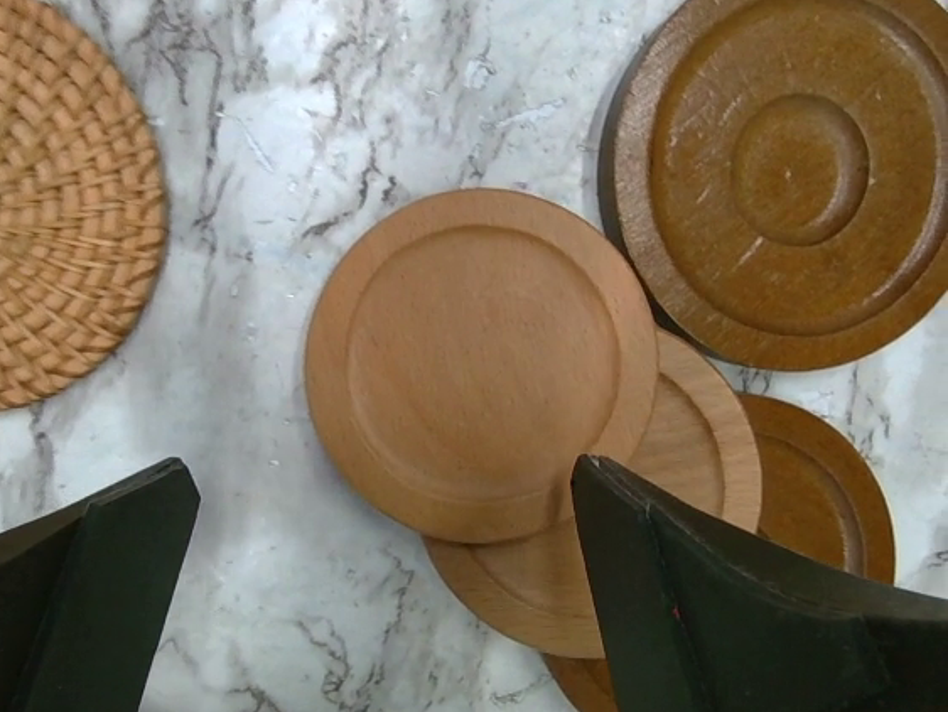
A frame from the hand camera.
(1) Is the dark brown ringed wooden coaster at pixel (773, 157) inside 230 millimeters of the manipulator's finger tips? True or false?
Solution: True.
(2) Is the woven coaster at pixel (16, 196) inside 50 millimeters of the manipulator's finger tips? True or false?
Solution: False.
